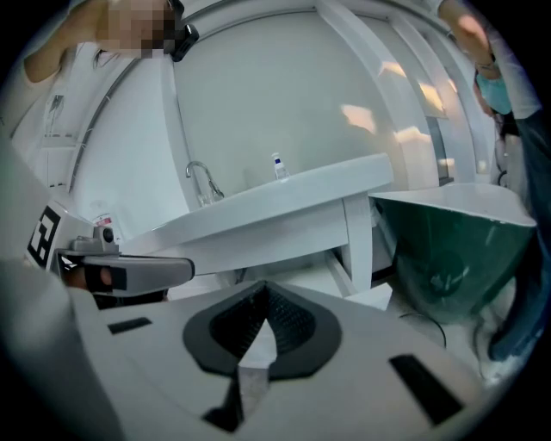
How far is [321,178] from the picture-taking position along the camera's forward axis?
15.6 cm

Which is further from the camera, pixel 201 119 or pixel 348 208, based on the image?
pixel 201 119

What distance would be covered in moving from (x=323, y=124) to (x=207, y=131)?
0.729 metres

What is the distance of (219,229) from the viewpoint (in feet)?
0.618

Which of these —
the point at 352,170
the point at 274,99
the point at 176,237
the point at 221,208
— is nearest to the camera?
the point at 352,170

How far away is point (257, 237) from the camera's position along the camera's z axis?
0.743 feet

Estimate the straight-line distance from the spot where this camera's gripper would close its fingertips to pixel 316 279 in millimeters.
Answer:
254

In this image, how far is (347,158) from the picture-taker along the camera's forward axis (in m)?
0.683

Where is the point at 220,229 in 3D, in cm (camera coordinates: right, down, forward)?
(-8.0, 1.5, 18.8)

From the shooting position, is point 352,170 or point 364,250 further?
point 364,250

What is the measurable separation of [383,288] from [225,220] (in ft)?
0.733

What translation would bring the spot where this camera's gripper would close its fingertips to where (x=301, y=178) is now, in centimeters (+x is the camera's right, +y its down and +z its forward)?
(4.3, -10.5, 5.2)

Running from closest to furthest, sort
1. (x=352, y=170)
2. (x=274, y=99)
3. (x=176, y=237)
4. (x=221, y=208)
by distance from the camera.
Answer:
1. (x=352, y=170)
2. (x=221, y=208)
3. (x=176, y=237)
4. (x=274, y=99)

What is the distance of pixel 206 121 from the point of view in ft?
2.241

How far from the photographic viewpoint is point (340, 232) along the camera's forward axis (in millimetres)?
213

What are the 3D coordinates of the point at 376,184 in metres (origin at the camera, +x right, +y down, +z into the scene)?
(0.145, -0.049, 0.150)

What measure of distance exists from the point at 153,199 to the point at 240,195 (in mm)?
972

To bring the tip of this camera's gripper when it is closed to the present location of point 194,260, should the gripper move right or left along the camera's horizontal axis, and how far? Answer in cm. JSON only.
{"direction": "left", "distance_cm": 16.8}

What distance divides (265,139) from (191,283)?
0.783 m

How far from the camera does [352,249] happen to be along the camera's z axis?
0.218 meters

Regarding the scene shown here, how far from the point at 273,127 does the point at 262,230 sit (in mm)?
723

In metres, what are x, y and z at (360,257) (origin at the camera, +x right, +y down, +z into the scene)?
(0.170, 0.073, 0.221)

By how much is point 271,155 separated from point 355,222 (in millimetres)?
663

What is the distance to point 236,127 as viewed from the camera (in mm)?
688

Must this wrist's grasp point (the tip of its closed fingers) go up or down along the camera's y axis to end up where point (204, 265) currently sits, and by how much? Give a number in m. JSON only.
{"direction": "down", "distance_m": 0.048}

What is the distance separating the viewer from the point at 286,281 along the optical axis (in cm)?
33.9

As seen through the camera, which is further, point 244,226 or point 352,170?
point 244,226
